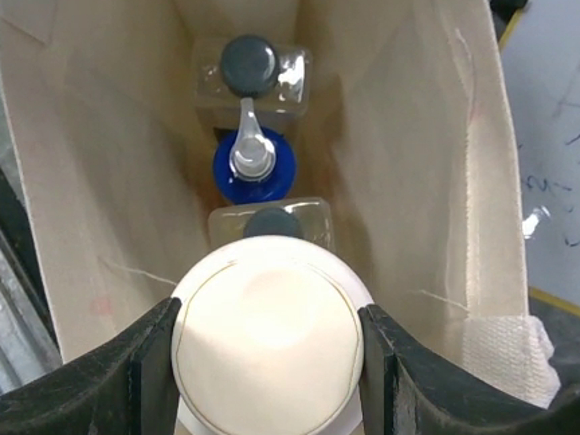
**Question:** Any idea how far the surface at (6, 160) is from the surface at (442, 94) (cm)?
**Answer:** 39.8 centimetres

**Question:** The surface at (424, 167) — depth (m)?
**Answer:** 0.288 metres

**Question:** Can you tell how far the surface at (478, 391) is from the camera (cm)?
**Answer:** 8.1 centimetres

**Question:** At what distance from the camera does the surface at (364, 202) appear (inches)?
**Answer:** 14.9 inches

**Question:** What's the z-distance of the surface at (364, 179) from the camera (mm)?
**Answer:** 372 millimetres

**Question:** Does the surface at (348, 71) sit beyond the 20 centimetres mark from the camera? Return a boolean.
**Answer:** true

